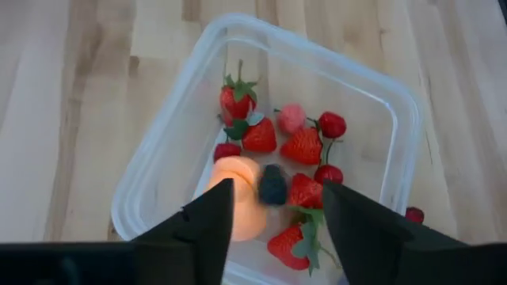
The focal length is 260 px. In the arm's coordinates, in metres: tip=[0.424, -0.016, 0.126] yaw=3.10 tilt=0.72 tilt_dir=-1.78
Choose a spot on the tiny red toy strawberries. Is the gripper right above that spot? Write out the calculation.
Tiny red toy strawberries: at (303, 148)
Spot straight below the gripper: (258, 208)
Error right in the image ≈ 0.044 m
Error up in the image ≈ 0.055 m
Image right, in the arm's axes = (cos(yaw), sin(yaw)) = (cos(3.10), sin(3.10)) = (-0.999, 0.042)
Image up, in the arm's axes = (-sin(yaw), cos(yaw)) = (-0.042, -0.999)
Move = error right * image right + error up * image up = 0.044 * (-0.999, 0.042) + 0.055 * (-0.042, -0.999) = (-0.046, -0.053) m
Target = tip + move = (0.424, -0.016) + (-0.046, -0.053) = (0.378, -0.069) m
Distance to move = sqrt((-0.046)^2 + (-0.053)^2) = 0.070 m
Lined up (within 0.02 m)? 0.070 >= 0.02, so no
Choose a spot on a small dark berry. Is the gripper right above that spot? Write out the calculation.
Small dark berry: at (273, 184)
Spot straight below the gripper: (258, 208)
Error right in the image ≈ 0.011 m
Error up in the image ≈ 0.016 m
Image right, in the arm's axes = (cos(yaw), sin(yaw)) = (cos(3.10), sin(3.10)) = (-0.999, 0.042)
Image up, in the arm's axes = (-sin(yaw), cos(yaw)) = (-0.042, -0.999)
Move = error right * image right + error up * image up = 0.011 * (-0.999, 0.042) + 0.016 * (-0.042, -0.999) = (-0.012, -0.016) m
Target = tip + move = (0.424, -0.016) + (-0.012, -0.016) = (0.412, -0.032) m
Distance to move = sqrt((-0.012)^2 + (-0.016)^2) = 0.02000 m
Lined up (within 0.02 m)? 0.02000 >= 0.02, so no
